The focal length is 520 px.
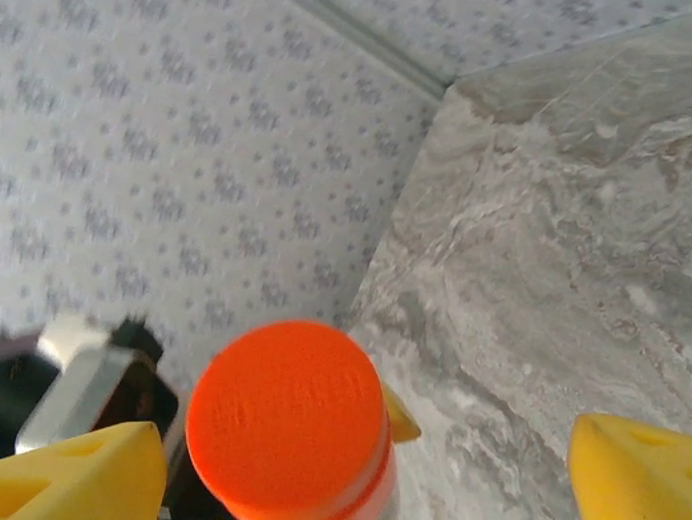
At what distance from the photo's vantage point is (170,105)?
0.701 meters

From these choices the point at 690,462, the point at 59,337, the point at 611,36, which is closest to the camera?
the point at 690,462

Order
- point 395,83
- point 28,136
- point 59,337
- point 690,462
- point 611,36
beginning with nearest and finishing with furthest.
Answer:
point 690,462 < point 59,337 < point 611,36 < point 28,136 < point 395,83

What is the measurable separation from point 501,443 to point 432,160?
0.424 meters

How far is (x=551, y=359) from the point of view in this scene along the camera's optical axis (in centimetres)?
43.5

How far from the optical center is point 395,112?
82.7 centimetres

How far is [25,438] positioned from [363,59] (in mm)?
737

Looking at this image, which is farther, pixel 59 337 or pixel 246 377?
pixel 59 337

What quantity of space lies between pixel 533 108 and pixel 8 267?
2.194 ft

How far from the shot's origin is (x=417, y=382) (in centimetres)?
57.4

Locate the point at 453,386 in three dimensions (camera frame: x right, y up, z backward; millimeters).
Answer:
(109, -127, -524)

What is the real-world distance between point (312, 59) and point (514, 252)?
0.437 m

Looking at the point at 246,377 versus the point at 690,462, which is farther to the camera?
the point at 246,377

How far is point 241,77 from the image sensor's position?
0.730 m

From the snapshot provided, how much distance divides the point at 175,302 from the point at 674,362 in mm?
609

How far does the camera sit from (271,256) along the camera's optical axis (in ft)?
2.579

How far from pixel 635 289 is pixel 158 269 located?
0.587m

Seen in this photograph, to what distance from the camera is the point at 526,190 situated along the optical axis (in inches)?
21.38

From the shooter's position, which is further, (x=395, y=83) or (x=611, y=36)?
(x=395, y=83)

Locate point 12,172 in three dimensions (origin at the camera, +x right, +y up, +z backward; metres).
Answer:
(-0.410, 0.108, -0.642)

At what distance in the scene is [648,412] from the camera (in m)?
0.349

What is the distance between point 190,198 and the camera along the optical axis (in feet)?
2.391

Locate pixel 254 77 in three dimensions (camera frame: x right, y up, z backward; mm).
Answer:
(-130, 260, -736)
